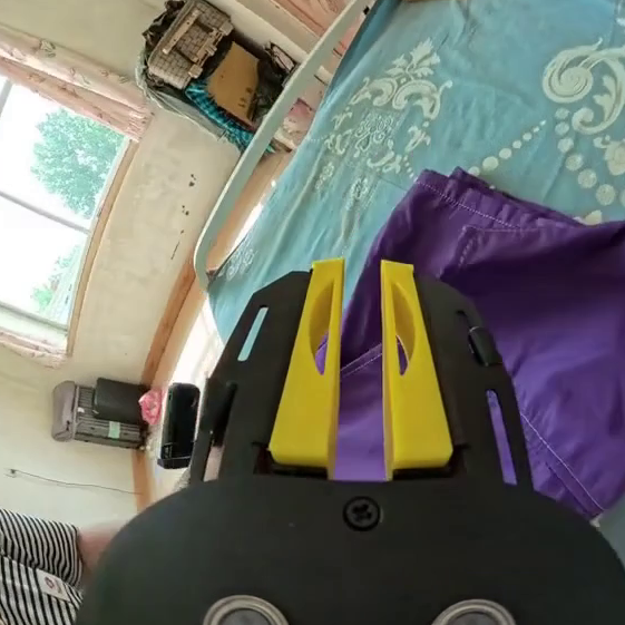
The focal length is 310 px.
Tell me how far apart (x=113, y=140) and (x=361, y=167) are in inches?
108.03

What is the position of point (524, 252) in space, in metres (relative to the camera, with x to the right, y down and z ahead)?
(0.172, -0.046, 0.212)

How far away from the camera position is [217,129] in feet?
6.17

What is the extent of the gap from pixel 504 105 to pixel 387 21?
0.48 metres

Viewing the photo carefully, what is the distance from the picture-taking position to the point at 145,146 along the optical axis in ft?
7.13

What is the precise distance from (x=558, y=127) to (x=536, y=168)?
0.06 meters

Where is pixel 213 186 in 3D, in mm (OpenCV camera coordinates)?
(-920, -1090, 2601)

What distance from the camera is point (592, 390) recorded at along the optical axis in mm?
166

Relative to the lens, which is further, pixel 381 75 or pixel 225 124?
pixel 225 124

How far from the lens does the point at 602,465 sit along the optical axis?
0.14 m

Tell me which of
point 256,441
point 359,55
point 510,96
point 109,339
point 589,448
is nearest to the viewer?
point 256,441

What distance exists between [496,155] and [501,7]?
32.2 cm

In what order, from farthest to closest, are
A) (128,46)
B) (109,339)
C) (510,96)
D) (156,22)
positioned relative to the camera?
1. (109,339)
2. (128,46)
3. (156,22)
4. (510,96)

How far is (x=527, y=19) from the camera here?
0.24 metres

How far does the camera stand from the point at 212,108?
67.32 inches

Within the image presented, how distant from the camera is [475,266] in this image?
0.831ft

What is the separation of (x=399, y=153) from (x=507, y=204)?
0.22m

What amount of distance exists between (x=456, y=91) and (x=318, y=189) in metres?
0.30

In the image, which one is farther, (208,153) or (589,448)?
(208,153)

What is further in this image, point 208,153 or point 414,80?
point 208,153

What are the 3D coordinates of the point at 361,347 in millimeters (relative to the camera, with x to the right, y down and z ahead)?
(55, 40, 355)

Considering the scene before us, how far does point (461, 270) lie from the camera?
266 millimetres

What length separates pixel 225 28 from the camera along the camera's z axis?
130.1cm
